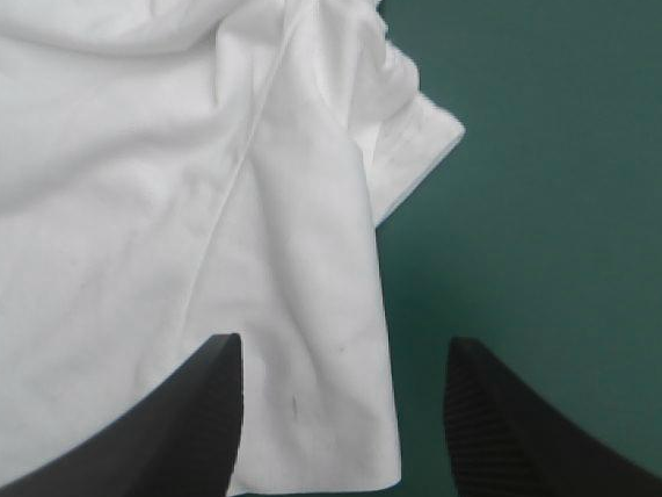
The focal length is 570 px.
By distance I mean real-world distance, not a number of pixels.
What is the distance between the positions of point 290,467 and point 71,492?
0.640 ft

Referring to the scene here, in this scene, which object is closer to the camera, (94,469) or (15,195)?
(94,469)

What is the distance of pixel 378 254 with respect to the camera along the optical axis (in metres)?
0.254

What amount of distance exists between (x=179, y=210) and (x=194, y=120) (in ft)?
0.141

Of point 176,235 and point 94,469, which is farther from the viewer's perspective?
point 176,235

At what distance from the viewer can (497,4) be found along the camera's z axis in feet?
0.834

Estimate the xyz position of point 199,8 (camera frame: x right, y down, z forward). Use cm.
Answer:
(-6.2, -11.4, 27.2)

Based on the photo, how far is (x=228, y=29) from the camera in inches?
10.59

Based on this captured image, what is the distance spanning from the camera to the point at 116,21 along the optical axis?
275mm

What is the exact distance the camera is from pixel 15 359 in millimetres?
266

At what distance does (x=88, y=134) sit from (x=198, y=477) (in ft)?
0.727

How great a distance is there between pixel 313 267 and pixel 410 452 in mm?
89

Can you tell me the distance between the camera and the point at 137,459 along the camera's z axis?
0.076 metres

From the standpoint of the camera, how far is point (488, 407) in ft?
0.307

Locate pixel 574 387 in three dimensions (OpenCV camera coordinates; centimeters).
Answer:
(10.1, 5.7, 24.1)

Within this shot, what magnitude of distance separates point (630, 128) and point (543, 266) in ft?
0.230

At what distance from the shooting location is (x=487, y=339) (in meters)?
0.247

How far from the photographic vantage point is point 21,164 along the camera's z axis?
27.4 cm

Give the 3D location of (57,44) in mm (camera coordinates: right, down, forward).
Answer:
(-133, -99, 278)

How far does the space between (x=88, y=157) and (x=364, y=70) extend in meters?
0.136

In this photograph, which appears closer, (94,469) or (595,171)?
(94,469)
